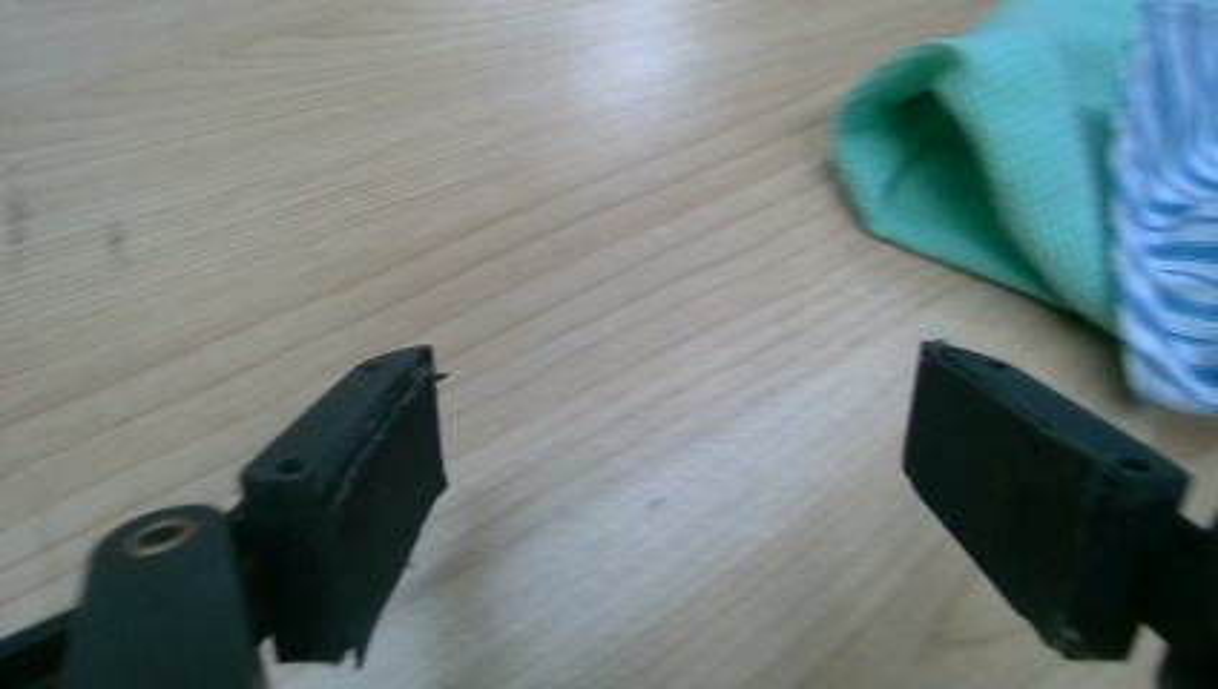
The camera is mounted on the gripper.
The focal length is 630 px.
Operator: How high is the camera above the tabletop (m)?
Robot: 0.124
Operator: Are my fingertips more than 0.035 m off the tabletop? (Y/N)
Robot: N
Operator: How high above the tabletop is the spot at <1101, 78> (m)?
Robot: 0.019
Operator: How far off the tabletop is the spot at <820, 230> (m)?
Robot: 0.000
